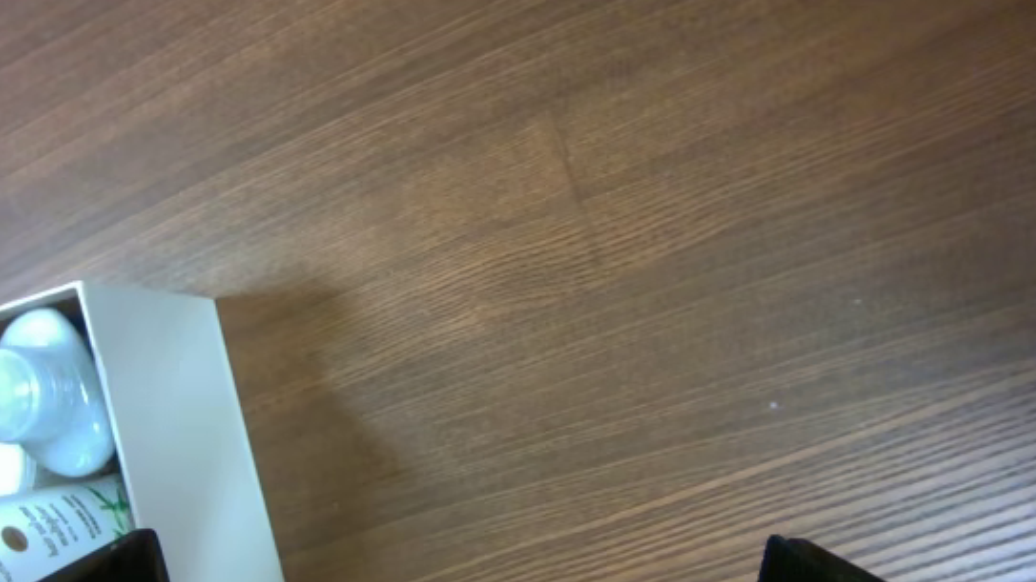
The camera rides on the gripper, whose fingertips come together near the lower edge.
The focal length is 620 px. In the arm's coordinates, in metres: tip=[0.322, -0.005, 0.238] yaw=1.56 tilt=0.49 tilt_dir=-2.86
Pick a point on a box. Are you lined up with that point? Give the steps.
Box: at (151, 329)
Spot straight below the gripper: (550, 417)
Offset right in the image ≈ -0.201 m
Offset up in the image ≈ 0.046 m
Image right, in the arm's axes = (cos(yaw), sin(yaw)) = (cos(1.56), sin(1.56)) = (0.011, 1.000)
Image up, in the arm's axes = (-sin(yaw), cos(yaw)) = (-1.000, 0.011)
Move = offset right · image right + offset up · image up = -0.201 · (0.011, 1.000) + 0.046 · (-1.000, 0.011) = (-0.048, -0.200) m
Goal = tip + move = (0.322, -0.005) + (-0.048, -0.200) = (0.274, -0.205) m
Length of the move = √((-0.048)² + (-0.200)²) = 0.206 m
Lined up (within 0.02 m)? 0.206 ≥ 0.02, so no
